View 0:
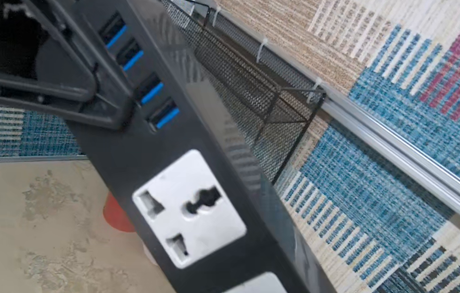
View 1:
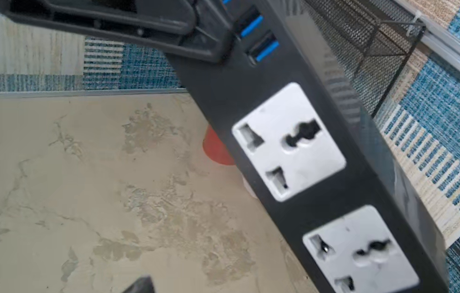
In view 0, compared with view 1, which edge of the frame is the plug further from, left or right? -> right
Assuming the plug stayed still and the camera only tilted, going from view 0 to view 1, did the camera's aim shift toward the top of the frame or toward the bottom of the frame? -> toward the bottom of the frame
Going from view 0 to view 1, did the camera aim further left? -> yes
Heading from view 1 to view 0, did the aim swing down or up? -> up
